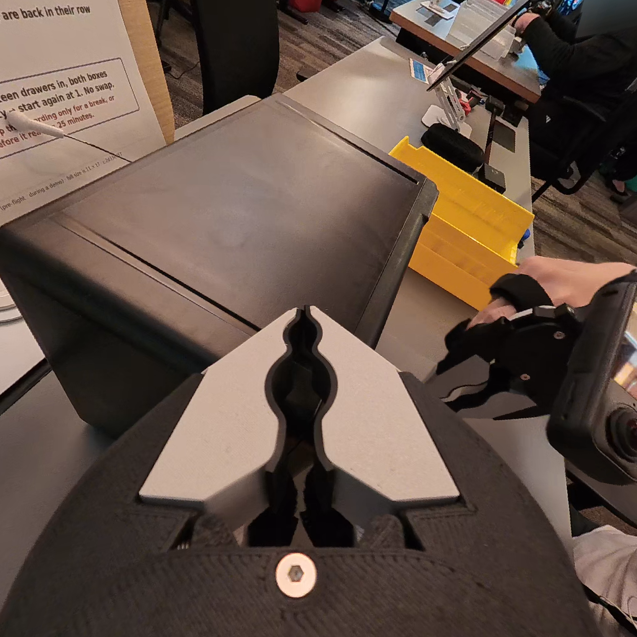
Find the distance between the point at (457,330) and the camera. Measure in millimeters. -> 292 mm
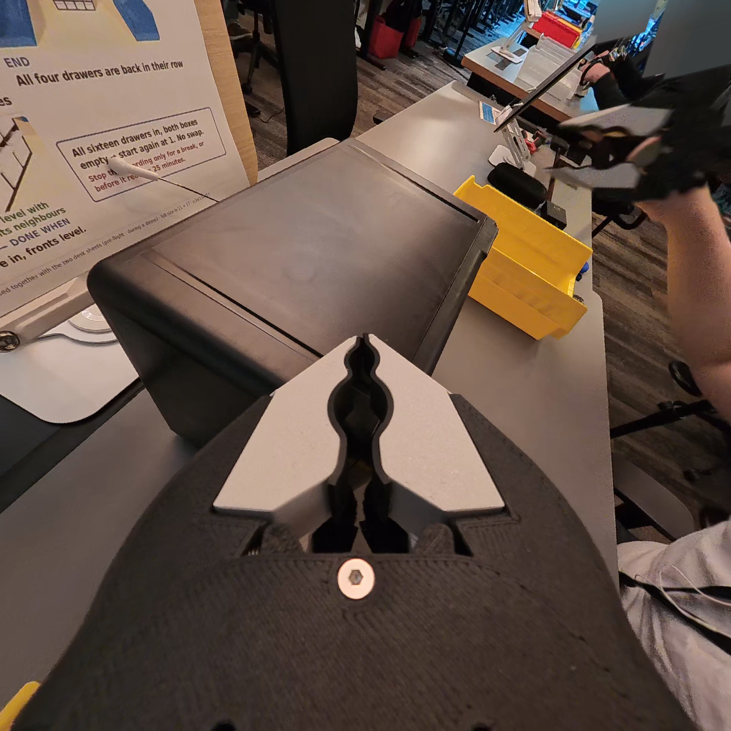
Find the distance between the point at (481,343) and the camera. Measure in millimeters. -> 514 mm
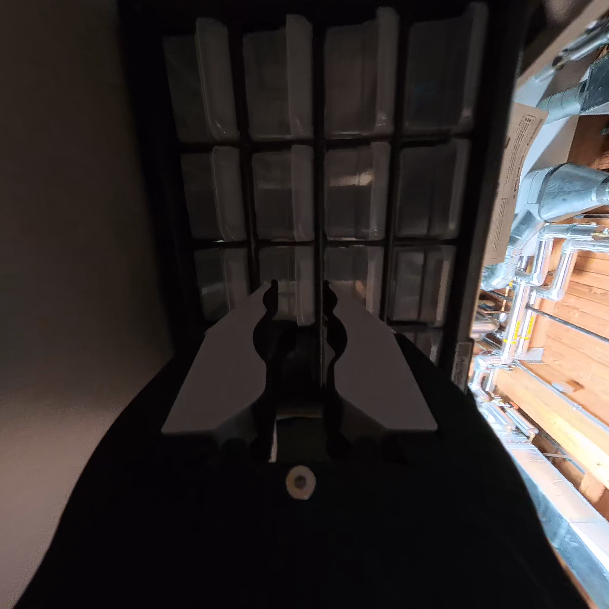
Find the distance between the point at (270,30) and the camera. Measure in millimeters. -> 140 mm
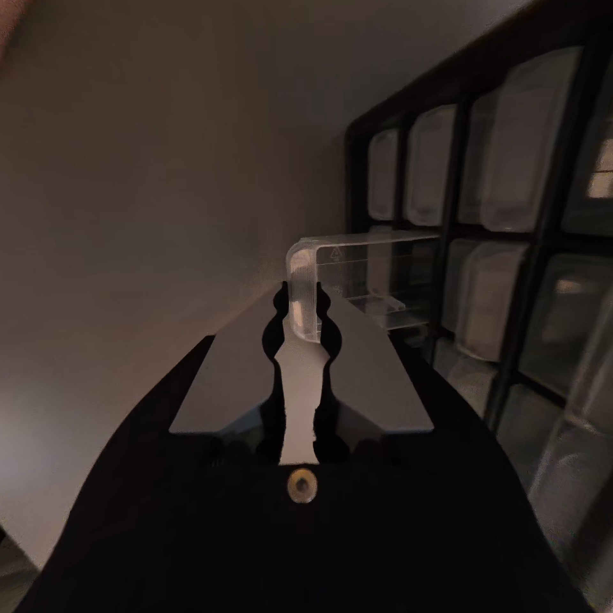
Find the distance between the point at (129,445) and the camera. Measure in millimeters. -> 61 mm
